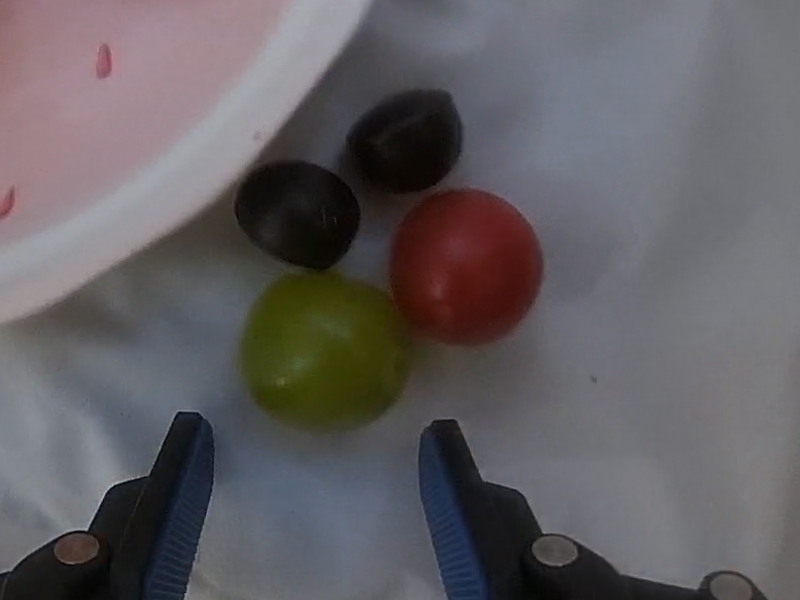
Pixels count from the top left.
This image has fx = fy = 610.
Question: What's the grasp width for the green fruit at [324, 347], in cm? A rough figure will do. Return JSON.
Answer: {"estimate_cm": 3}

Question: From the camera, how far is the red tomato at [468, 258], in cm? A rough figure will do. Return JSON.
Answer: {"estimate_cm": 11}

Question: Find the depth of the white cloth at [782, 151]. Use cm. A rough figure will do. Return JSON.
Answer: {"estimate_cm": 12}

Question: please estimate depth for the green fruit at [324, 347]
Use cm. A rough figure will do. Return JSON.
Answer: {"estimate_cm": 11}

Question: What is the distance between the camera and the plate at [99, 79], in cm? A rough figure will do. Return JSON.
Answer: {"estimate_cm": 12}

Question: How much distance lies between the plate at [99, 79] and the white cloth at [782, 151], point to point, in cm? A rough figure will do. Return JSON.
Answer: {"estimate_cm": 17}

